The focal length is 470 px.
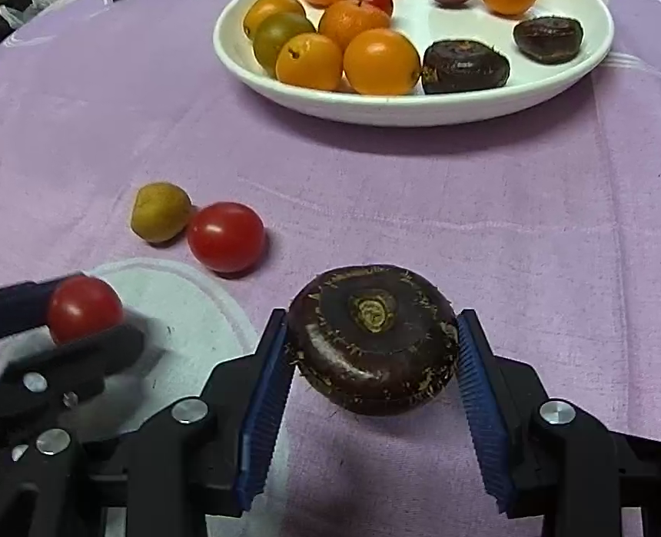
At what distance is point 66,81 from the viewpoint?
0.334 metres

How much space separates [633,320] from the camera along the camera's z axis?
0.482ft

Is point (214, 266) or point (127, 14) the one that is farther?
point (127, 14)

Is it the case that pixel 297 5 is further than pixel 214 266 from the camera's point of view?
Yes

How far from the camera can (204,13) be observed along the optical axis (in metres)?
0.359

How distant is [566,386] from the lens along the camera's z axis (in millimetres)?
141

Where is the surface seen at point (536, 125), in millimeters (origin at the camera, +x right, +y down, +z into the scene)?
(105, -72, 218)

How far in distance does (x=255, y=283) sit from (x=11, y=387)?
10.3 centimetres

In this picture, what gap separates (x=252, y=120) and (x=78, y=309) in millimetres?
150

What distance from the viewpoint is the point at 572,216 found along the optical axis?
181mm

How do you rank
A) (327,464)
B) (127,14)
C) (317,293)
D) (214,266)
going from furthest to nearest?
(127,14)
(214,266)
(327,464)
(317,293)

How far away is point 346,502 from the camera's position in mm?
133

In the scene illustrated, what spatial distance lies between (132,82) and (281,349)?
0.284 m

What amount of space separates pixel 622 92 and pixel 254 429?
0.829 feet

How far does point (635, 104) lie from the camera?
208 millimetres

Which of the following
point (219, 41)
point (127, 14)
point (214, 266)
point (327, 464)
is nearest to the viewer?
point (327, 464)

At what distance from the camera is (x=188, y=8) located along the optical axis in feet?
1.223

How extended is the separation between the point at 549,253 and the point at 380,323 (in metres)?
0.097

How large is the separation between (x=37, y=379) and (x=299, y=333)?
81 mm

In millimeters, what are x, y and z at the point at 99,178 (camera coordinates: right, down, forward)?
(-133, -47, 245)

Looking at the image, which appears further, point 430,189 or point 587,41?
point 587,41

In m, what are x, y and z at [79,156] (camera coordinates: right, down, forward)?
(-0.160, -0.065, 0.264)

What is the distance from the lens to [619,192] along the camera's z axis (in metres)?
0.181
